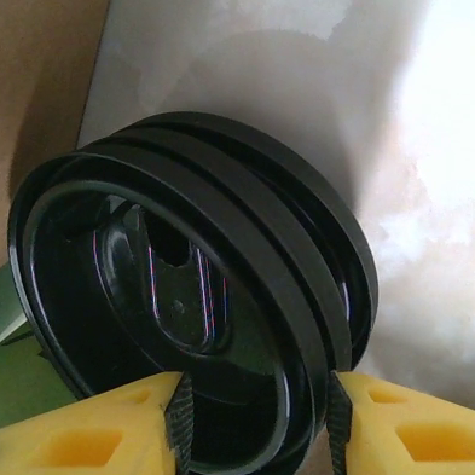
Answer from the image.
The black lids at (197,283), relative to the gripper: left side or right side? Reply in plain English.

Easy: left.

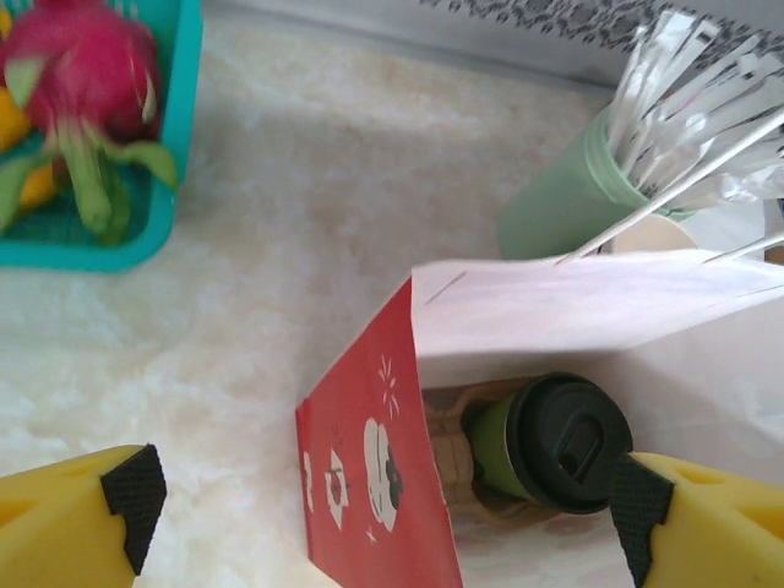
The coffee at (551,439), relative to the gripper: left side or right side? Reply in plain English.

Easy: right.

